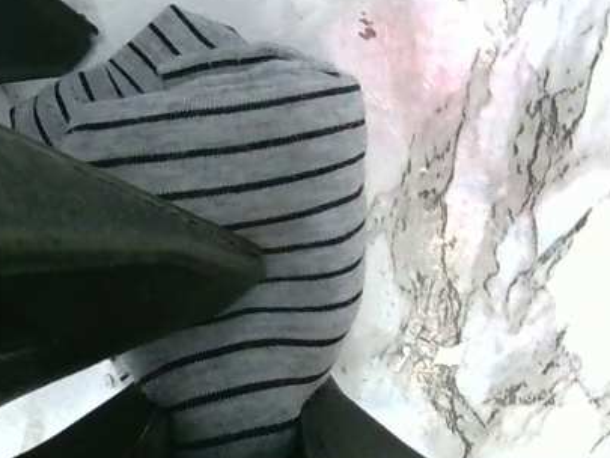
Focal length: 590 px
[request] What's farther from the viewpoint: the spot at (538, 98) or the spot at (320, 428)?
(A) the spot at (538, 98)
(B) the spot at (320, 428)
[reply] A
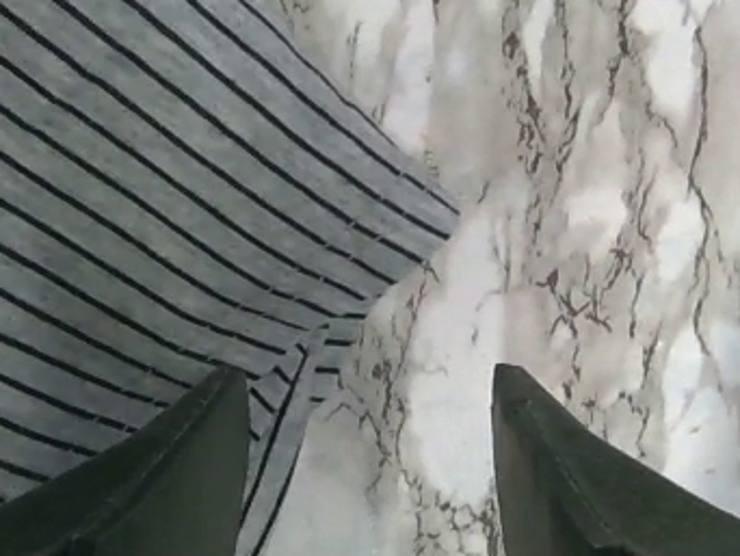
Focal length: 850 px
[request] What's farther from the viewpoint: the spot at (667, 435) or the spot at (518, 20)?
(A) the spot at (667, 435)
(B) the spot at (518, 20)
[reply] A
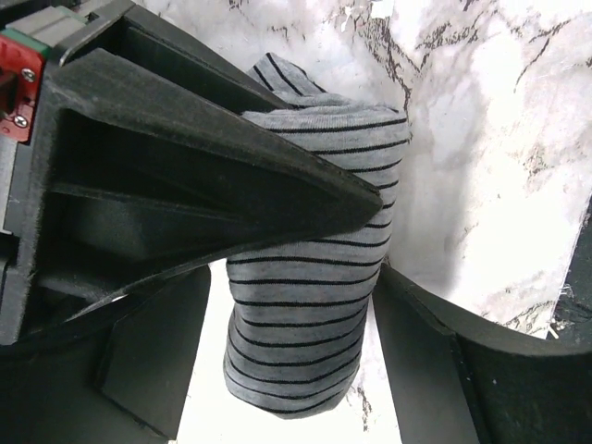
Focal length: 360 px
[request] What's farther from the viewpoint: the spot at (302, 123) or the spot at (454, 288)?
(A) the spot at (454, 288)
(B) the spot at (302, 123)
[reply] A
